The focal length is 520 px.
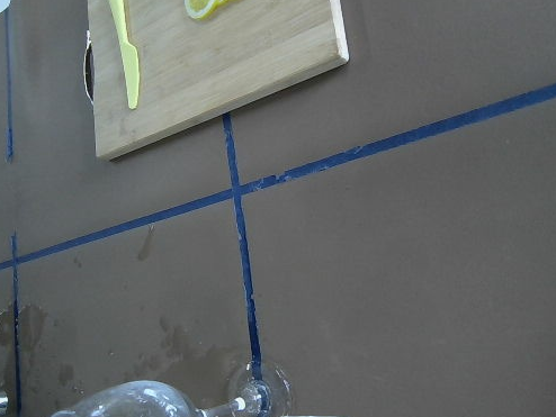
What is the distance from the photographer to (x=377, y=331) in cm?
41.7

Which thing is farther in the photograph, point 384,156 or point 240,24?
point 240,24

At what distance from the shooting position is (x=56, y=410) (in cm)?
64.0

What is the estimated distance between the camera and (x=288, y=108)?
487 mm

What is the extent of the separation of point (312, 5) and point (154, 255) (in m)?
0.304

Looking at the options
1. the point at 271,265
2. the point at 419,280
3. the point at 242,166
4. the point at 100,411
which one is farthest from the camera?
the point at 242,166

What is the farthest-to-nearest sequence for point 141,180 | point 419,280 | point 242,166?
1. point 141,180
2. point 242,166
3. point 419,280

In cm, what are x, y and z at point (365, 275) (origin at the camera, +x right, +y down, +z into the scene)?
(7.2, 5.5, 42.8)

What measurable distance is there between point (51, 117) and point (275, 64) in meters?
0.382

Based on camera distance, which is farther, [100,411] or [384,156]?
[384,156]

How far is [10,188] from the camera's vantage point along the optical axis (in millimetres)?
751

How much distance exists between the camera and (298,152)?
0.476 metres

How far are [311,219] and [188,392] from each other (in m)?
0.220

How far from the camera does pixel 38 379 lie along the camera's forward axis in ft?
2.189

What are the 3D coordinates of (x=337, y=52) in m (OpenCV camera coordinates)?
(0.050, -0.134, 0.444)

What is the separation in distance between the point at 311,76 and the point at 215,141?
12.2cm

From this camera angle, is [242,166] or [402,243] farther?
[242,166]

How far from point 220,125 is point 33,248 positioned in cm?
34.9

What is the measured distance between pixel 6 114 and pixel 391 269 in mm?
644

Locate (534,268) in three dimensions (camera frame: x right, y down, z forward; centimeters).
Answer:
(17.5, 4.1, 35.8)

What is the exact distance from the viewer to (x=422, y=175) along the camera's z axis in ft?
1.339

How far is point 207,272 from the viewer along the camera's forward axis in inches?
20.59

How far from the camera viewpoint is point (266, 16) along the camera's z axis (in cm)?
49.2
